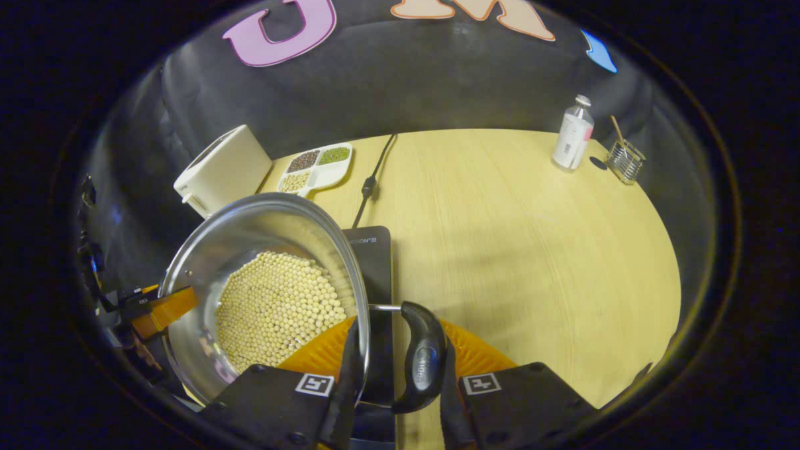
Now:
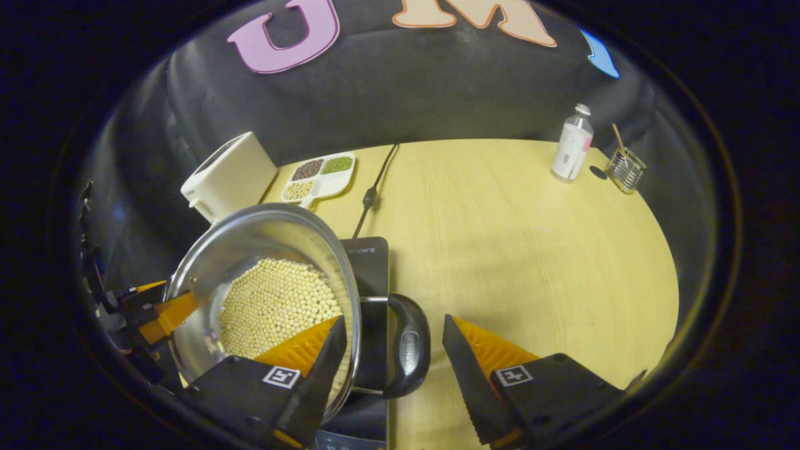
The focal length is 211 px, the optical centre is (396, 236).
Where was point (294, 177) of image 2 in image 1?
[289, 169]
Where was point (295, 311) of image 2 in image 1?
[295, 310]
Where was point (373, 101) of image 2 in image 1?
[370, 91]
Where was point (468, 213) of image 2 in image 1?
[470, 201]
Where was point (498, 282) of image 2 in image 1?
[504, 271]
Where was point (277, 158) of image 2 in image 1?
[271, 150]
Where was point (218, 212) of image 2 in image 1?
[213, 207]
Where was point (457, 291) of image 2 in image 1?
[462, 281]
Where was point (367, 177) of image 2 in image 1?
[365, 167]
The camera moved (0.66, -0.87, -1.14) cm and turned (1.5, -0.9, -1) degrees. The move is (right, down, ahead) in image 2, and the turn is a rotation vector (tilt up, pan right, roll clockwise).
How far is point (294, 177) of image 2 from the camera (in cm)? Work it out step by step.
In image 1: (289, 169)
Lens distortion: too large to triangulate
Depth by eye ≈ 42.1 cm
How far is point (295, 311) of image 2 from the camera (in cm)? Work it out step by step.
In image 1: (295, 310)
Lens distortion: too large to triangulate
Depth by eye ≈ 19.5 cm
